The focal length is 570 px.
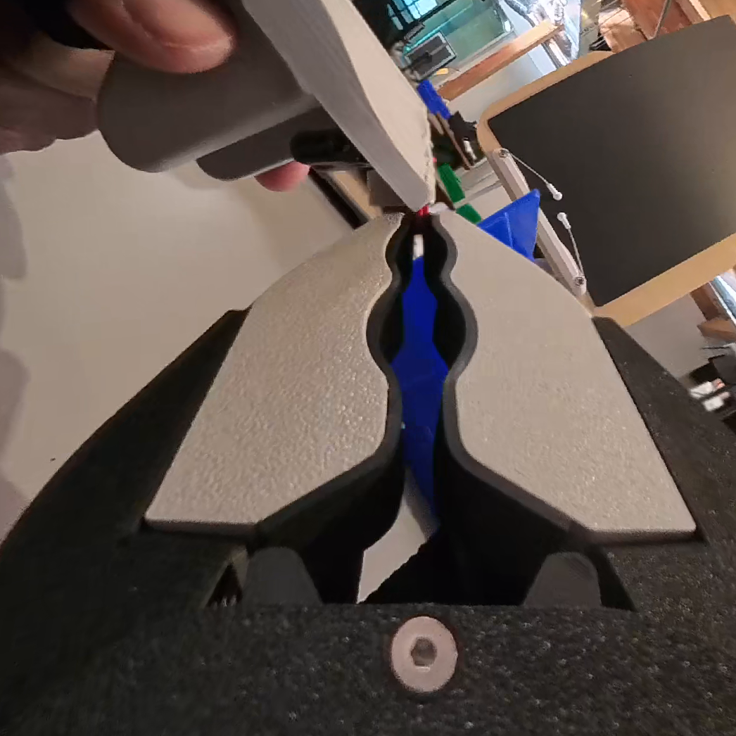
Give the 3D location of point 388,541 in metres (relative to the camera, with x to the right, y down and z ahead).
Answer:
(0.012, 0.081, 0.301)

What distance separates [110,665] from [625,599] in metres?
0.049

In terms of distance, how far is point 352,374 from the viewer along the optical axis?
0.282ft

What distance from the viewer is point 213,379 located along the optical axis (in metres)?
0.087

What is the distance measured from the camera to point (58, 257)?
194 millimetres

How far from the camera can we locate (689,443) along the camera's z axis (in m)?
0.074

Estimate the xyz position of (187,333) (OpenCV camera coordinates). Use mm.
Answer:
(-71, -16, 236)

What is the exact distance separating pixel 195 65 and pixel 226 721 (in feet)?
0.319

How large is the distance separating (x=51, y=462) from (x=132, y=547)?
0.110 m

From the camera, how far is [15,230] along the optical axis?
0.601ft

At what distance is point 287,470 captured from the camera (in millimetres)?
75

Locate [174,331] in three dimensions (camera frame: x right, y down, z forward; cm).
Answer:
(-7.3, -1.6, 22.8)

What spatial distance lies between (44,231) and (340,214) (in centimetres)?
33.2

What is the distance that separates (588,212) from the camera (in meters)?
0.678

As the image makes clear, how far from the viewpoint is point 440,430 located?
0.275 feet

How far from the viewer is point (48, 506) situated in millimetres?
73
